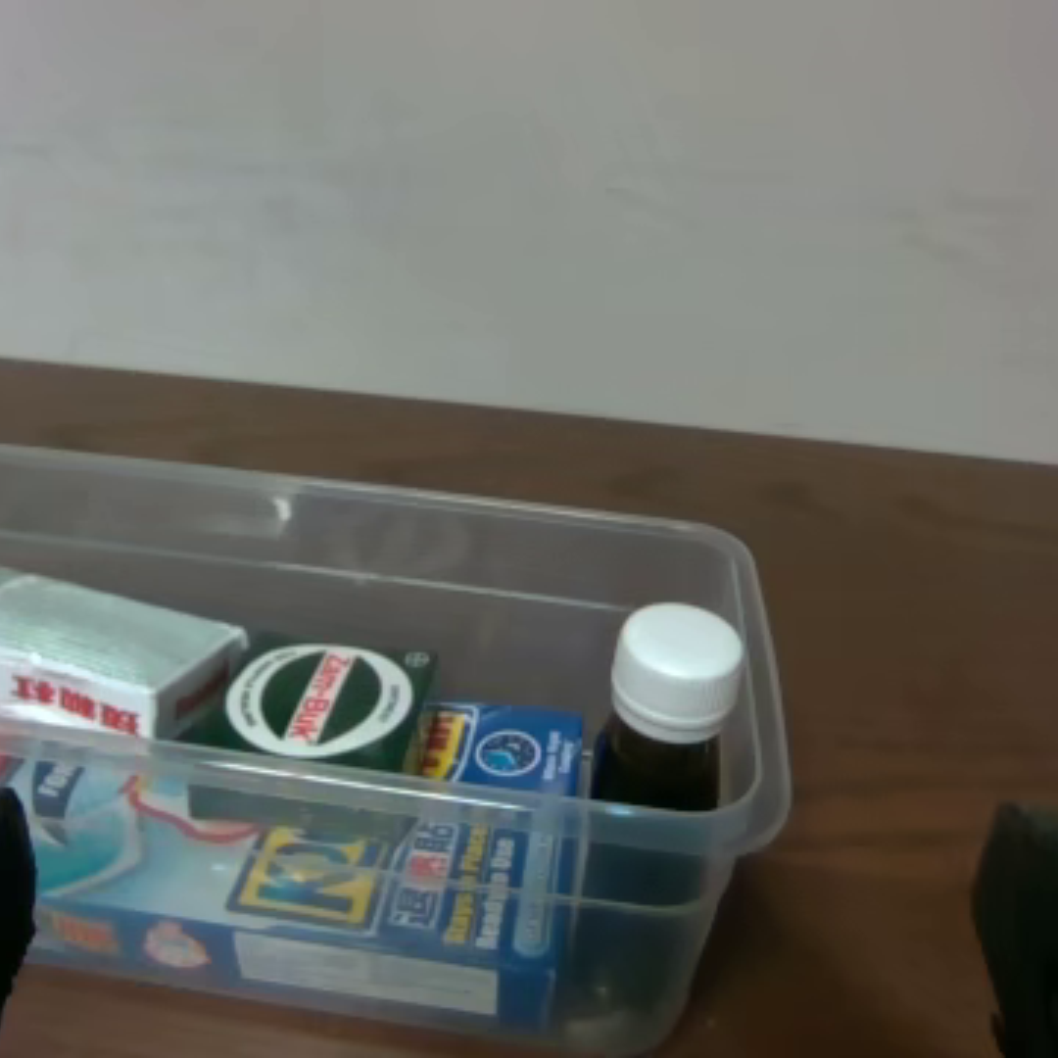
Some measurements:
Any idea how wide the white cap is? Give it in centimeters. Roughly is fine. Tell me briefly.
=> 3 centimeters, roughly.
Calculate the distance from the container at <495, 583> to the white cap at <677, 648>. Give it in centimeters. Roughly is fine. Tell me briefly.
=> Around 11 centimeters, point to point.
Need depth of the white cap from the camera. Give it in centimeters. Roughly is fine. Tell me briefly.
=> That's 23 centimeters.
